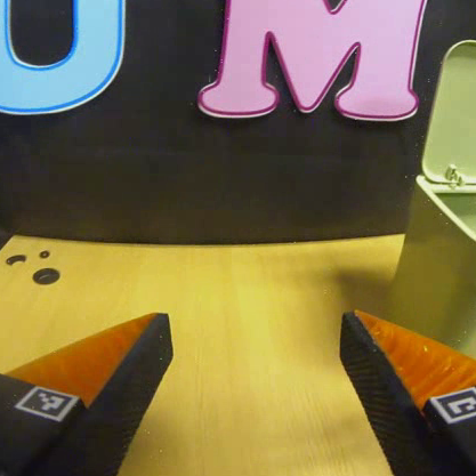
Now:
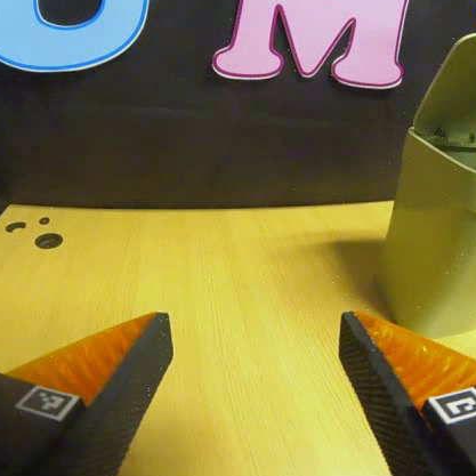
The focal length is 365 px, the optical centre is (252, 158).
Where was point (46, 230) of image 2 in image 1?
[44, 264]
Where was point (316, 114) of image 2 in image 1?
[321, 150]
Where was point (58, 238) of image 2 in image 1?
[56, 272]
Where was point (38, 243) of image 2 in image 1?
[35, 278]
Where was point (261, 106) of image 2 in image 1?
[258, 144]
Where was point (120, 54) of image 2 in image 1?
[98, 94]
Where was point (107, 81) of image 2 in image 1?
[91, 121]
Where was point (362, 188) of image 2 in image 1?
[376, 223]
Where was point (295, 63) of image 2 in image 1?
[291, 97]
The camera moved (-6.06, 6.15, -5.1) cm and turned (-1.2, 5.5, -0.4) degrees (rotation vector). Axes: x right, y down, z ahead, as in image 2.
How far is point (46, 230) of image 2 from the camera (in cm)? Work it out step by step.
In image 1: (44, 264)
Lens distortion: too large to triangulate
Depth by eye ≈ 60.2 cm
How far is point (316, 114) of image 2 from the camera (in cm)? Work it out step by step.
In image 1: (321, 150)
Lens distortion: too large to triangulate
Depth by eye ≈ 64.3 cm
